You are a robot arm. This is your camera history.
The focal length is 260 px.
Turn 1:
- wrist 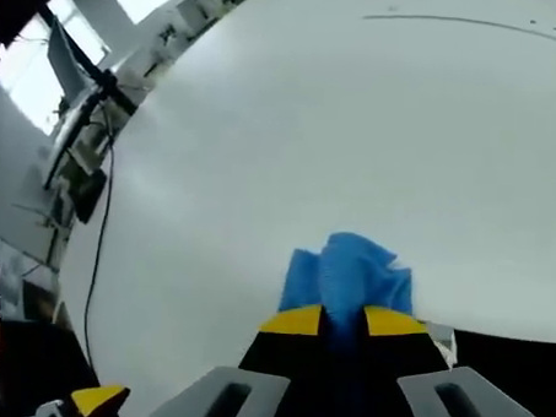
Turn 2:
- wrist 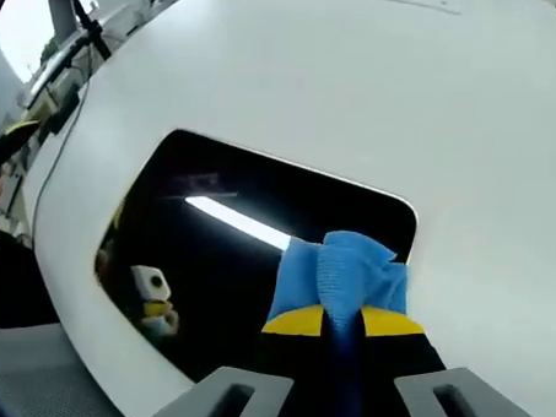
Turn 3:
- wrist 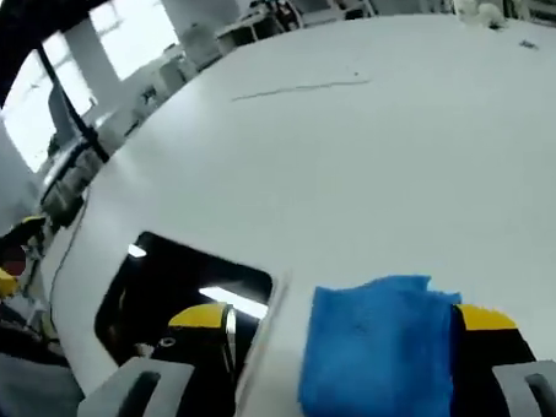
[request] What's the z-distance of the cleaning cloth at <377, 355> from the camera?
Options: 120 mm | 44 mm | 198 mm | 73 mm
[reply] 120 mm
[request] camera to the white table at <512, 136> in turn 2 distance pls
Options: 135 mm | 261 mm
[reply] 135 mm
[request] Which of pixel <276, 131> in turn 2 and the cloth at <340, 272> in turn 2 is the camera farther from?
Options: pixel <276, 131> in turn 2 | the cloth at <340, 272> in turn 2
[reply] pixel <276, 131> in turn 2
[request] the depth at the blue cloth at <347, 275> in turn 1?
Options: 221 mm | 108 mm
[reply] 108 mm
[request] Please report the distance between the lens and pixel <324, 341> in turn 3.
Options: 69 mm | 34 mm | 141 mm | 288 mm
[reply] 141 mm
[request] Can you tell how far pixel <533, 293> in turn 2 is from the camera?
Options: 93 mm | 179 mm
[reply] 93 mm
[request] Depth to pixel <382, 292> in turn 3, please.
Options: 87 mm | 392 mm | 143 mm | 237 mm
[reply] 143 mm
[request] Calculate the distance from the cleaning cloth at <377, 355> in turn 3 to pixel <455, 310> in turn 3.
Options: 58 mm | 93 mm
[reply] 58 mm
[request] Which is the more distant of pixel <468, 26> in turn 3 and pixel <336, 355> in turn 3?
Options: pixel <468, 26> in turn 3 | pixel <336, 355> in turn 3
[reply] pixel <468, 26> in turn 3
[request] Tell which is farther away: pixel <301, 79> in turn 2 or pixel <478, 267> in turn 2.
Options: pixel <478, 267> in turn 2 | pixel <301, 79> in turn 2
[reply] pixel <301, 79> in turn 2
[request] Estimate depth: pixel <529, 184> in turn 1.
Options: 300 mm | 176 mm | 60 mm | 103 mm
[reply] 103 mm
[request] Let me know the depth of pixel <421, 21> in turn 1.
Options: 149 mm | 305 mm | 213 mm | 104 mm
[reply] 213 mm
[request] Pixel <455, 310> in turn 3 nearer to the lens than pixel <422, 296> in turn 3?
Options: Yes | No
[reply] Yes
